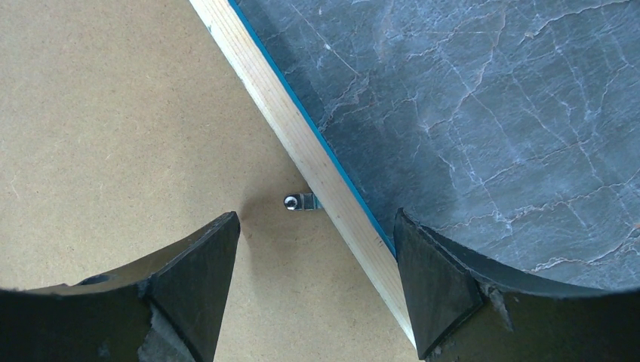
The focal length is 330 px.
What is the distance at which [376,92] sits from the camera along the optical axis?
153 mm

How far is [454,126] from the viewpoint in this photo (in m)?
0.149

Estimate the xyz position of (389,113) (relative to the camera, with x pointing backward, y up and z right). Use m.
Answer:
(-0.153, 0.032, 0.034)

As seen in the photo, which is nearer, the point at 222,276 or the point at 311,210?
the point at 222,276

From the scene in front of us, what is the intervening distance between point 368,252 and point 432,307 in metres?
0.049

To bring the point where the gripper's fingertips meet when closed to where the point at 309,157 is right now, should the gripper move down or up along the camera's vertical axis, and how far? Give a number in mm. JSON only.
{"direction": "up", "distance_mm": 28}

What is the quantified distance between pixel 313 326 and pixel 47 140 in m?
0.175

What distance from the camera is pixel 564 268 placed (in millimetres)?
149

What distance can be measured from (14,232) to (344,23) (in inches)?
8.61

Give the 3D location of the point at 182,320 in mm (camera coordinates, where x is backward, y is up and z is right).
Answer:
(-87, -37, -37)

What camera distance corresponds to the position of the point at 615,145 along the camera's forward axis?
141 mm

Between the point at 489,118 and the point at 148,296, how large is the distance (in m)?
0.148

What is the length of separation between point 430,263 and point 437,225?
61 millimetres

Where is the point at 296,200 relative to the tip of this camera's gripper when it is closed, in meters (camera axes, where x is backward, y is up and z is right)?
(-0.004, 0.008, -0.008)

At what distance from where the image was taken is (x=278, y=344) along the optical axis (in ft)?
0.548

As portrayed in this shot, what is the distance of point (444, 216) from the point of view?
154mm

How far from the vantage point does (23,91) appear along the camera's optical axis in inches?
7.05

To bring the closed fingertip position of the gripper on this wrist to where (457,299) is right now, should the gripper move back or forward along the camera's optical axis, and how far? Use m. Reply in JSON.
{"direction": "back", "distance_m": 0.070}

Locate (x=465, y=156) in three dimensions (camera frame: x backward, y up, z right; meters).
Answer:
(-0.150, 0.012, 0.068)

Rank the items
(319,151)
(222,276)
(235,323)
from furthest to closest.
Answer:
1. (235,323)
2. (319,151)
3. (222,276)

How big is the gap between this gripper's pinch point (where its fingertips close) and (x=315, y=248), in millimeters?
19

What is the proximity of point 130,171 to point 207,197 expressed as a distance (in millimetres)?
44

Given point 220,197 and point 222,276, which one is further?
point 220,197

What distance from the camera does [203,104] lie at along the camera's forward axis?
0.158 meters

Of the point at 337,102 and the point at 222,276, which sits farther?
the point at 337,102

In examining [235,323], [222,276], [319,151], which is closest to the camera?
[222,276]

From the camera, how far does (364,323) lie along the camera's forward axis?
6.28 inches
